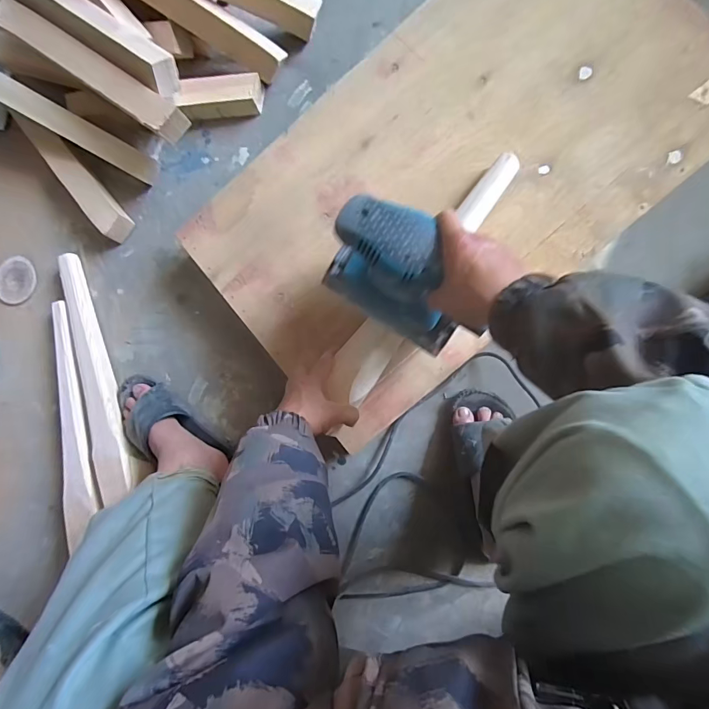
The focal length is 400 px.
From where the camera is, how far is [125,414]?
68.6 cm

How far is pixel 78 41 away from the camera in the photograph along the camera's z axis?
2.042 feet

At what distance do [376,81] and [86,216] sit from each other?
0.539m

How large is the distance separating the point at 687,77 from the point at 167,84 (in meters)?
0.739

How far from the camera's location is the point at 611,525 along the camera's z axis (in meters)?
0.160

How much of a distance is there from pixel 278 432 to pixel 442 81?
22.26 inches

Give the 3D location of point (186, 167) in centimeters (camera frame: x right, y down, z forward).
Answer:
(-30.1, -33.1, 74.0)

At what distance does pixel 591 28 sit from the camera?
1.931ft

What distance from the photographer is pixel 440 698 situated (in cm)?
15.8

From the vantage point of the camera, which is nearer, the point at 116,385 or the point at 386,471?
the point at 386,471

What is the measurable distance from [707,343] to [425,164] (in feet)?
1.542

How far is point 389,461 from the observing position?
644 millimetres

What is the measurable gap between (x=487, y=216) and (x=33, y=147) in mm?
792

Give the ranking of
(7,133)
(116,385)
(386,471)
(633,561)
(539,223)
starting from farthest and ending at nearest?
1. (7,133)
2. (116,385)
3. (386,471)
4. (539,223)
5. (633,561)

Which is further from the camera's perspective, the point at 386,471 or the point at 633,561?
the point at 386,471

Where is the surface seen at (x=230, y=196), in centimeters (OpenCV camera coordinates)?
(-19.5, -24.6, 64.8)

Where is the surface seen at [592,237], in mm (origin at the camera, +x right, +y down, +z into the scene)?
(334, -161, 570)

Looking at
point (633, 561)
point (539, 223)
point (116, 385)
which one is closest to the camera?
point (633, 561)

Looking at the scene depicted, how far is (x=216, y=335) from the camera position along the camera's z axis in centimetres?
70.3

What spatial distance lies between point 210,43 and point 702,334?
806 mm

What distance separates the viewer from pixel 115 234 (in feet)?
2.364

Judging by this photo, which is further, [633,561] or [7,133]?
[7,133]

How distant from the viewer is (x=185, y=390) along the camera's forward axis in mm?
703
